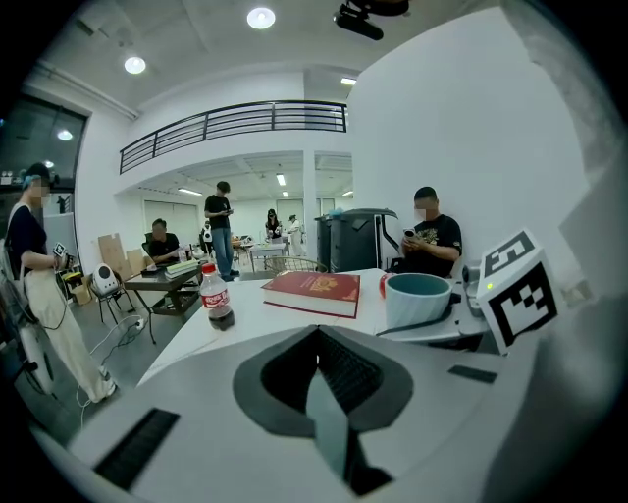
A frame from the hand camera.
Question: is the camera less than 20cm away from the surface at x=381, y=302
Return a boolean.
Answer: False

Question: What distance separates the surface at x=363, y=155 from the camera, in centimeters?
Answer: 215.1cm

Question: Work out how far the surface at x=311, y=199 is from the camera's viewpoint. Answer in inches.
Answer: 107.9in

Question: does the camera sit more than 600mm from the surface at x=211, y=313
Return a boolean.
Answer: False

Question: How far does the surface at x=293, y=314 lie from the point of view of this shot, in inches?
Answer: 14.6in

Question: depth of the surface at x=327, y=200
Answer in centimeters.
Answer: 546.7cm

